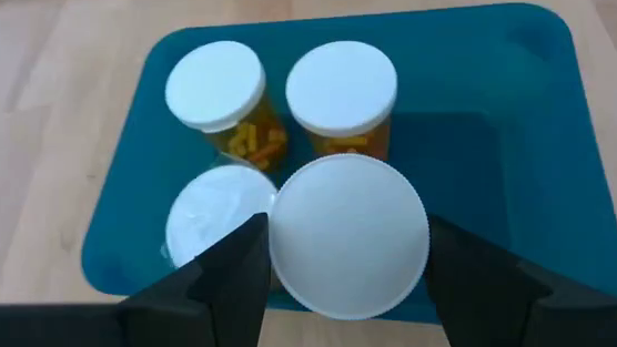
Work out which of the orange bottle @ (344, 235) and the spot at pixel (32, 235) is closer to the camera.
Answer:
The orange bottle @ (344, 235).
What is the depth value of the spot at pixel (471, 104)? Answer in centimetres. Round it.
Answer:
19 centimetres.
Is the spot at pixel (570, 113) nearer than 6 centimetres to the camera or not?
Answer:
No.
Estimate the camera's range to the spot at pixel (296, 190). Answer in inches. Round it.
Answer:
4 inches.
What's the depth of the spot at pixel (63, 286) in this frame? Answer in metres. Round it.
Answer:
0.21 metres.
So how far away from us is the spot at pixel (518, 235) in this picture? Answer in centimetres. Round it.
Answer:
17 centimetres.
